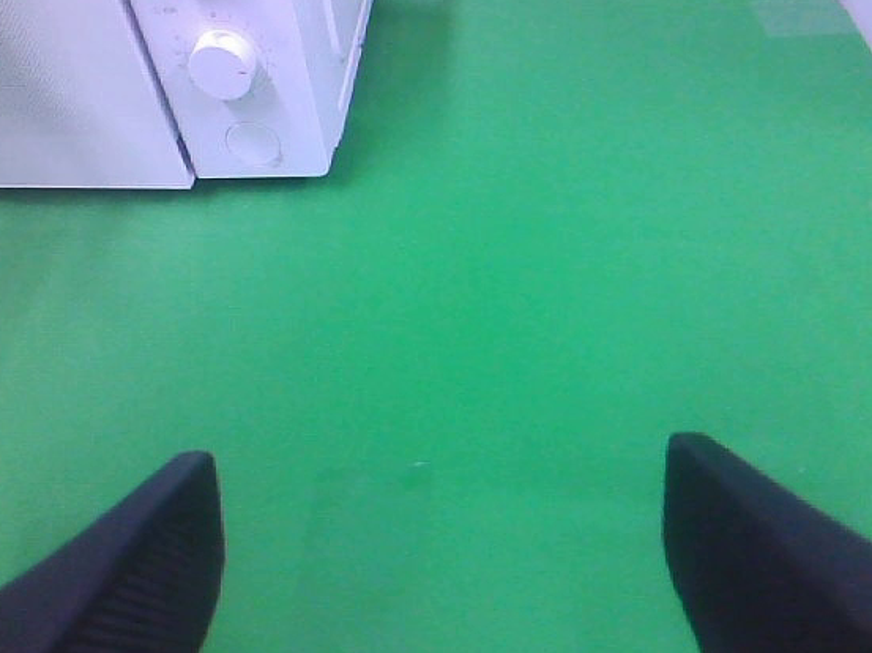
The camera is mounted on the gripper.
Would you mind estimating how wide the round knob at [221, 62] is?
36 mm
Can you estimate how wide the round button at [253, 144] actually is?
34 mm
